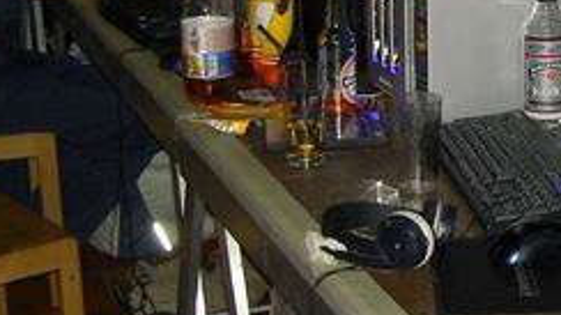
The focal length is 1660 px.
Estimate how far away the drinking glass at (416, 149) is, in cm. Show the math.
Edges: (418, 91), (418, 208)
Physical span ≈ 17.2 cm
Apparent span = 208 - 91 = 117 px
Depth = focal length × physical span / apparent span = 1660 × 17.2 / 117 = 244.0 cm
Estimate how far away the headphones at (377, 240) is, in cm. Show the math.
Edges: (320, 227), (437, 243)
Physical span ≈ 15.9 cm
Apparent span = √((437 - 320)² + (243 - 227)²) = 118 px
Depth = focal length × physical span / apparent span = 1660 × 15.9 / 118 = 223.7 cm
